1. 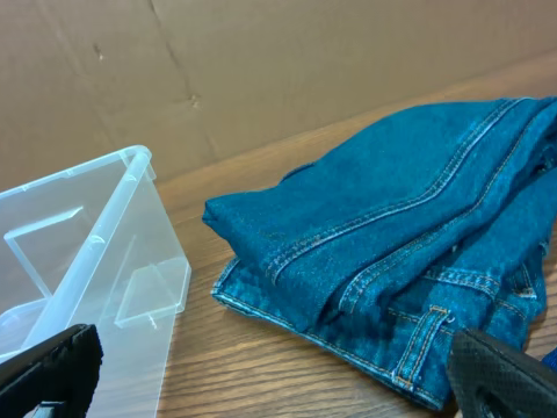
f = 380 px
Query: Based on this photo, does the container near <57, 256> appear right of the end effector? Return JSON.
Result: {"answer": false}
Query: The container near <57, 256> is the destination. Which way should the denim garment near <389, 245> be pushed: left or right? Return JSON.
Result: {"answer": "left"}
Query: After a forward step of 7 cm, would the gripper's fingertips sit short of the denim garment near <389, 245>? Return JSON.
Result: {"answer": true}
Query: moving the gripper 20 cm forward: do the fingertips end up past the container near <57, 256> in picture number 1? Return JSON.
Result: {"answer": false}
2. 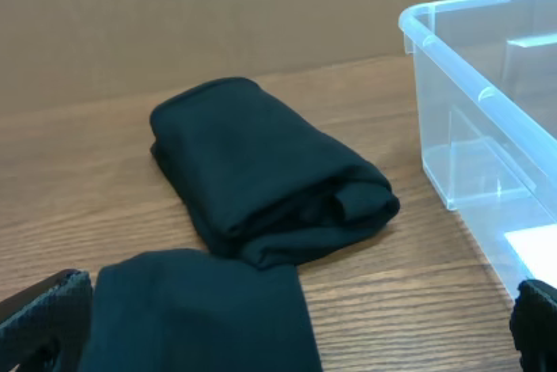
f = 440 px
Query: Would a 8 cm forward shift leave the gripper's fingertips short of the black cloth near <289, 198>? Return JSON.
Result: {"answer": true}
